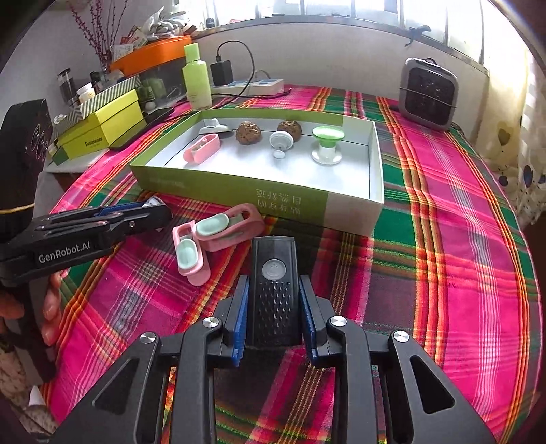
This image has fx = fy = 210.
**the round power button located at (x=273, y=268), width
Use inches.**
The round power button located at (x=273, y=268) measures 0.5in across.

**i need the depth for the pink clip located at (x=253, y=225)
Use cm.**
The z-distance from the camera to the pink clip located at (x=253, y=225) is 14.2cm.

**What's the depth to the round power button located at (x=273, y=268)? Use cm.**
From the viewpoint of this photo, the round power button located at (x=273, y=268) is 11.3cm away.

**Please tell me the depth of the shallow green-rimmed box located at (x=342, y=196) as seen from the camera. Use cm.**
Along the camera's viewing axis, the shallow green-rimmed box located at (x=342, y=196) is 12.6cm out.

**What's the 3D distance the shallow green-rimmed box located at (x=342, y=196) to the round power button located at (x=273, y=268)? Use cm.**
The 3D distance between the shallow green-rimmed box located at (x=342, y=196) and the round power button located at (x=273, y=268) comes to 6.2cm.

